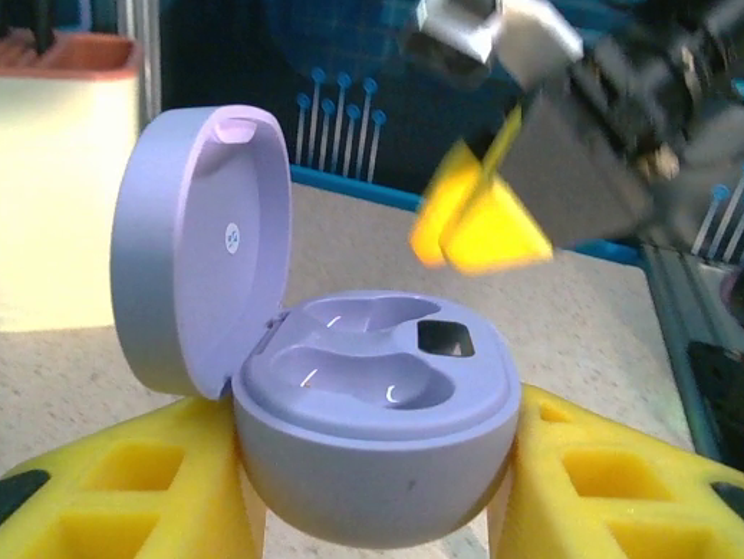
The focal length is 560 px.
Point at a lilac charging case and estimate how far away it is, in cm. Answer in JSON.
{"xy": [402, 444], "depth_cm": 6.0}
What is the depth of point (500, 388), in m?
0.069
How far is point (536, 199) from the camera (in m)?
0.200
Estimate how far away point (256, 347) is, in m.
0.079
